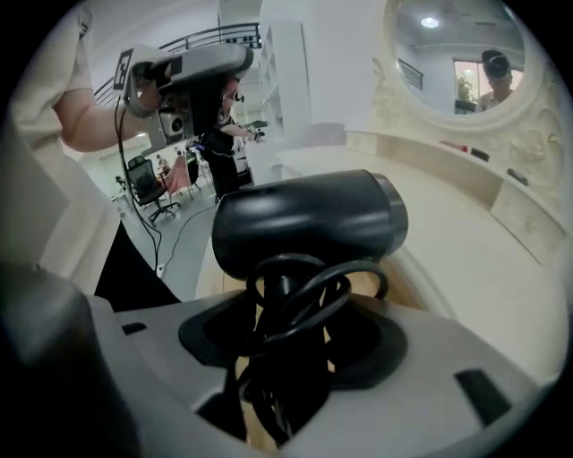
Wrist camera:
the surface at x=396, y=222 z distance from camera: 6.8 centimeters
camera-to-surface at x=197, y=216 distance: 169.2 centimeters
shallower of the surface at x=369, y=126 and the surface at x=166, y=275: the surface at x=369, y=126
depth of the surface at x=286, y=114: 90.3 centimeters
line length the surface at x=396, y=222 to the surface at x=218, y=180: 179.4 centimeters
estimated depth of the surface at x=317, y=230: 7.0 centimeters
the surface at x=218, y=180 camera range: 150.6 centimeters
